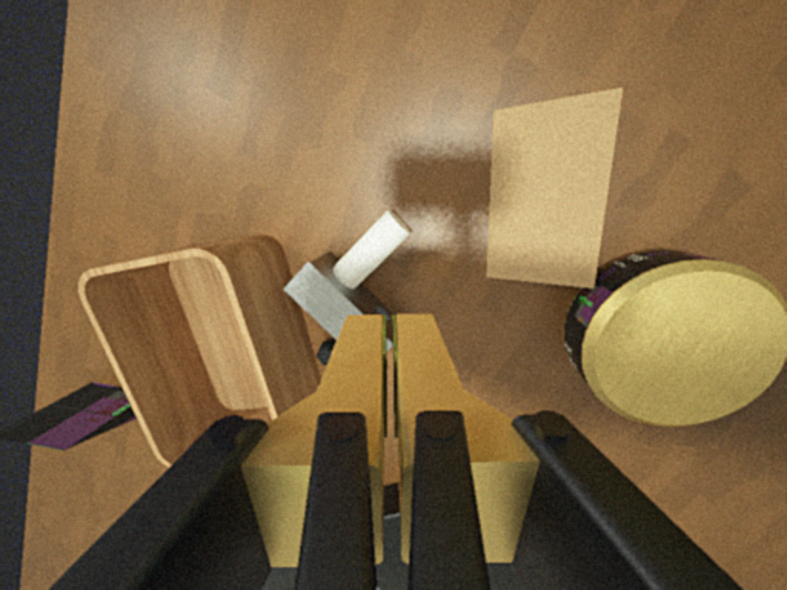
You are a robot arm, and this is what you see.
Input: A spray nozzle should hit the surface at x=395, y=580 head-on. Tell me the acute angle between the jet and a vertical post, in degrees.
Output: 0 deg.
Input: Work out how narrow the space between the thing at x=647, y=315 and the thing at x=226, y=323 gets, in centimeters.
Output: 15.4 centimetres.
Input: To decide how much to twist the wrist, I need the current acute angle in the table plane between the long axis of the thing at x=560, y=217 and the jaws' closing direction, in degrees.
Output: 88 deg.
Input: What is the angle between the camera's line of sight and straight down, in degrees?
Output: 19 deg.
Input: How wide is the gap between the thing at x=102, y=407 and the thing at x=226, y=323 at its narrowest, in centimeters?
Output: 5.6 centimetres.
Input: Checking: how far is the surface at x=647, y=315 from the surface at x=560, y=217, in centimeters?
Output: 5.9 centimetres.
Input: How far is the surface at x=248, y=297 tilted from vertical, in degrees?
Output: 0 deg.
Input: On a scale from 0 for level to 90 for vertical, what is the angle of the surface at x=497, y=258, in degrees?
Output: 25 deg.
